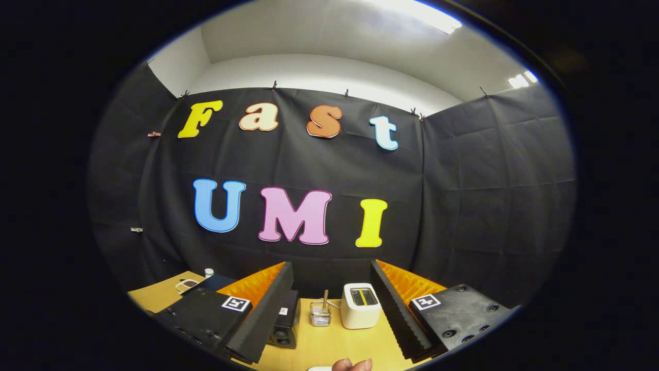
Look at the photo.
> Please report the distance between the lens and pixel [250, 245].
approx. 74.7 cm
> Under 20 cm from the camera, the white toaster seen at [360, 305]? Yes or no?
no
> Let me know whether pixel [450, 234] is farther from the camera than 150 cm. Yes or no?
no
